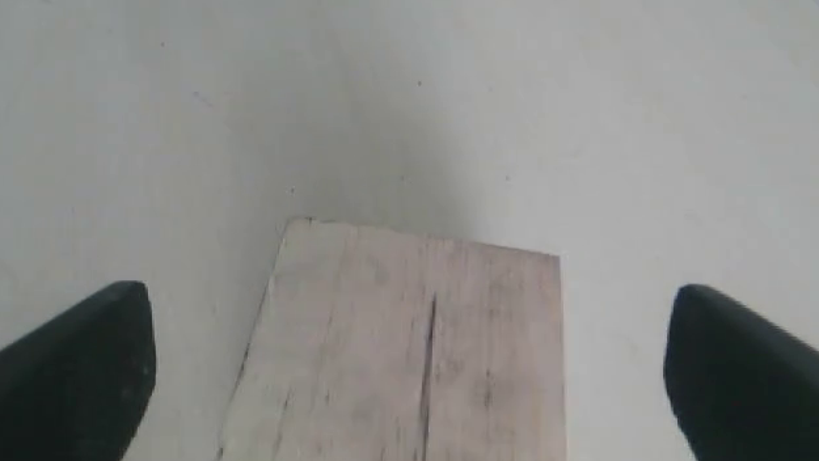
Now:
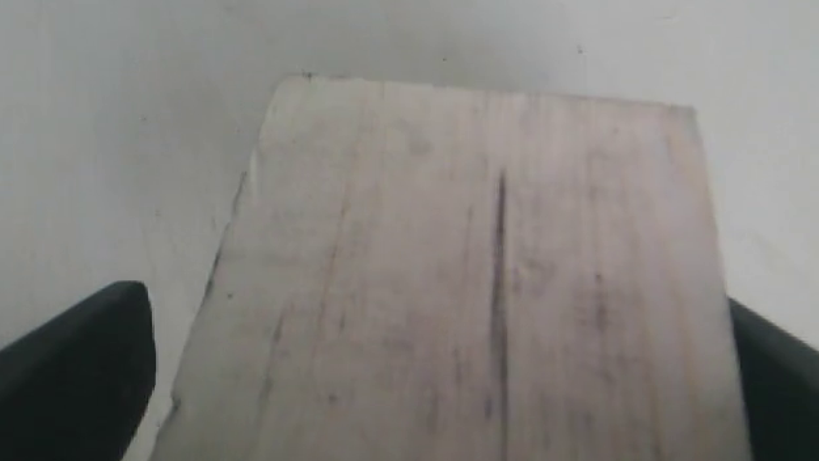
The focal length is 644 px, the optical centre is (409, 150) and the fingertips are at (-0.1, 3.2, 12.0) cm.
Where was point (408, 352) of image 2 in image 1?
[368, 419]
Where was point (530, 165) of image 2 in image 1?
[452, 292]
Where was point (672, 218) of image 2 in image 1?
[538, 333]
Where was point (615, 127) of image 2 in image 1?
[509, 268]
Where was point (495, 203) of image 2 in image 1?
[429, 318]
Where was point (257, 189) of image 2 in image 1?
[274, 302]
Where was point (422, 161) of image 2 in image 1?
[383, 287]
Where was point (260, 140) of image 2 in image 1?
[275, 266]
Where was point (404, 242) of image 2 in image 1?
[368, 344]
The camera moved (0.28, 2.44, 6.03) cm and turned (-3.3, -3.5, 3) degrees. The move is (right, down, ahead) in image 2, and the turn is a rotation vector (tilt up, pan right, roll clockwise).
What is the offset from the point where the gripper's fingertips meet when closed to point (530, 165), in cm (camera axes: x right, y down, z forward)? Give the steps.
In image 1: (452, 292)
Lens distortion: small
With the camera's turn undone = (452, 292) rotated by (3.3, 3.5, -3) degrees = (497, 251)
Shift in y = 251 − 165 = 86 px
Pixels from centre = 251 − 150 = 101 px
Depth = (focal length × move down − pixels from centre × move ahead) / shift = (644 × 2.44 − 101 × 6.03) / 86 = (1571.36 − 609.03) / 86 = 962.33 / 86 = 11.2 cm
Right of the camera = (x − centre x) × depth / focal length = (530 − 409) × 11.2 / 644 = 2.1 cm
Down from the camera = (y − centre y) × depth / focal length = (165 − 150) × 11.2 / 644 = 0.3 cm
Offset = (right, down, depth) − fingertips = (2.1, 0.3, 11.2) − (-0.1, 3.2, 12.0) = (2.2, -2.9, -0.8) cm
Would closing now pinch that exact spot? no
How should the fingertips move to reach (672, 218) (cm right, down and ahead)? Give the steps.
In image 1: (538, 333)
Lens distortion: small
With the camera's turn undone = (538, 333) rotated by (3.3, 3.5, -3) degrees = (586, 288)
Shift in x = 586 − 672 = -86 px
Pixels from centre = 586 − 409 = 177 px
Depth = (focal length × move right − pixels from centre × move ahead) / shift = (644 × 0.28 − 177 × 6.03) / (-86) = (180.32 − 1067.31) / (-86) = -886.99 / (-86) = 10.3 cm
Right of the camera = (x − centre x) × depth / focal length = (672 − 409) × 10.3 / 644 = 4.2 cm
Down from the camera = (y − centre y) × depth / focal length = (218 − 150) × 10.3 / 644 = 1.1 cm
Offset = (right, down, depth) − fingertips = (4.2, 1.1, 10.3) − (-0.1, 3.2, 12.0) = (4.3, -2.1, -1.7) cm
Would closing now pinch that exact spot? no
